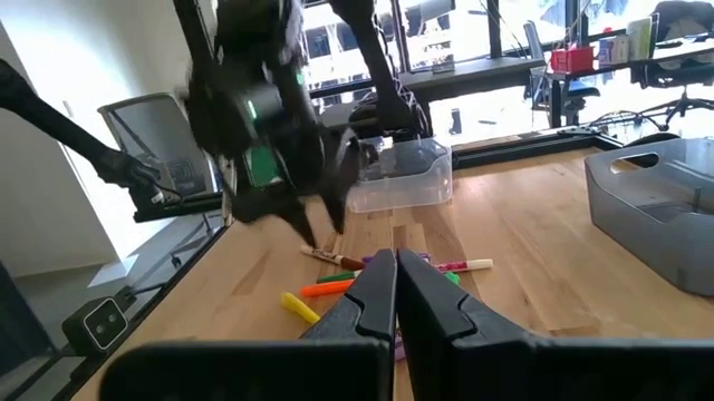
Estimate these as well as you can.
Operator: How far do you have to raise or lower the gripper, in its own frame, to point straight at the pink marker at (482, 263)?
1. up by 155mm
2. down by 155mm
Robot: 2. down by 155mm
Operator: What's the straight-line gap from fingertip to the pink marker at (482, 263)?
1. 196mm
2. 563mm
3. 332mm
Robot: 3. 332mm
